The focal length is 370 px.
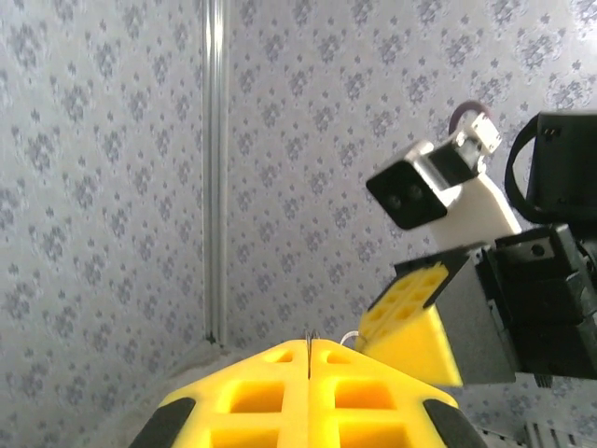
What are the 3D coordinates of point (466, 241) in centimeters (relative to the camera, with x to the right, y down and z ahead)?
(9.5, 1.0, 21.2)

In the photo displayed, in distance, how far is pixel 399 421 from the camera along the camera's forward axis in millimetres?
58

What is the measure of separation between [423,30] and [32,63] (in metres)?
0.59

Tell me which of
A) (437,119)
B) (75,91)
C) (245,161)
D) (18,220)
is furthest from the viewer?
(245,161)

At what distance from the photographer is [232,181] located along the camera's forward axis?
842 millimetres

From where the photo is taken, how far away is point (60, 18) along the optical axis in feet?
1.57

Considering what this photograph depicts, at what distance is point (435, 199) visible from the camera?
0.20 meters

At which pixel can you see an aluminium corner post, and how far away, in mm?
[215,168], 826 mm

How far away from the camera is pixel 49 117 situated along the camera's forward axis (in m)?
0.49

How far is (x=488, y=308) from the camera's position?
0.17m

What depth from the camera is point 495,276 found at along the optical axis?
7.25 inches

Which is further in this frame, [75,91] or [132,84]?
[132,84]

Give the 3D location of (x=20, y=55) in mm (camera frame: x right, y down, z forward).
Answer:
(-346, -207, 443)

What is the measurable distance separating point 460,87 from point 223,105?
0.47m

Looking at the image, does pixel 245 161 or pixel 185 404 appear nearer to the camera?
pixel 185 404

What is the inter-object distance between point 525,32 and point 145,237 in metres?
0.74

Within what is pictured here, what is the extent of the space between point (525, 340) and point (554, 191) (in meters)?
0.10

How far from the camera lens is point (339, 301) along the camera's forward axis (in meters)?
0.82
